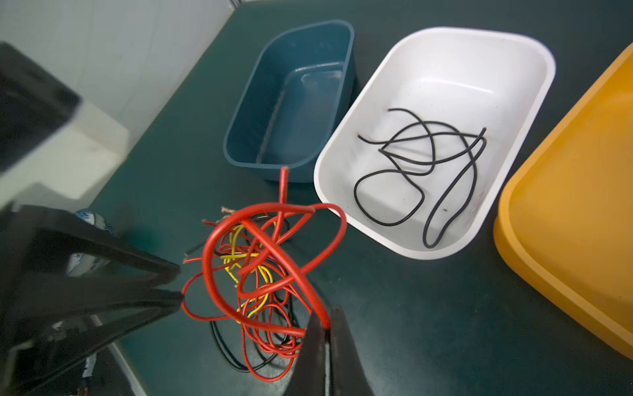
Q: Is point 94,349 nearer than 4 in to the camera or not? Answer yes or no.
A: no
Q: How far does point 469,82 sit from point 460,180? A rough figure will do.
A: about 5 in
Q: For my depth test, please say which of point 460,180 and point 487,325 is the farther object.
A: point 460,180
